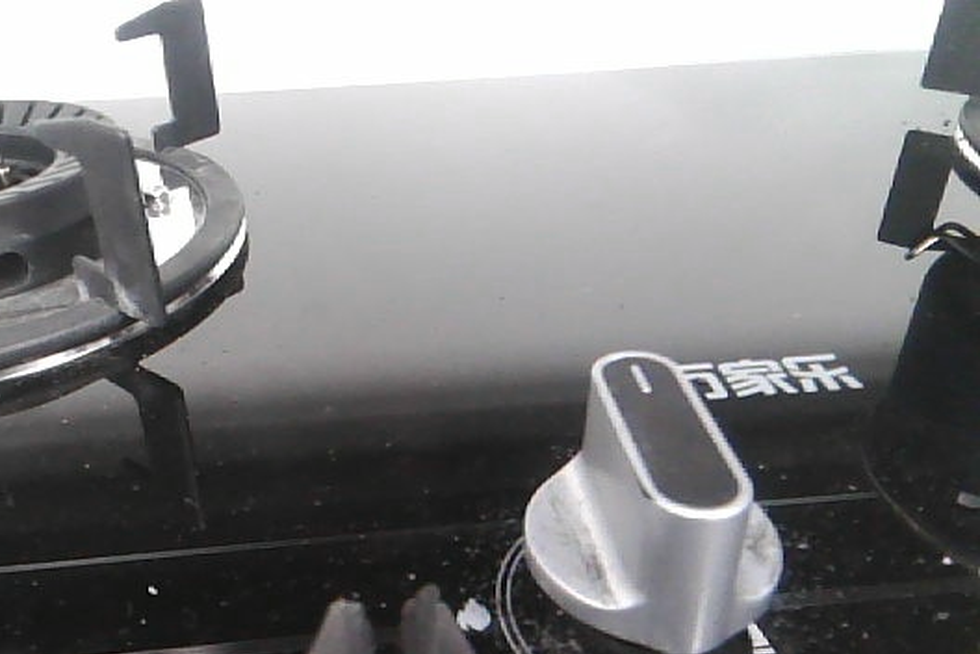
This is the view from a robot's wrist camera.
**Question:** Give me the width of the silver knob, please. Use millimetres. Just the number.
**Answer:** 39

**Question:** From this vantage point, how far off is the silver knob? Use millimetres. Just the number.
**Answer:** 139

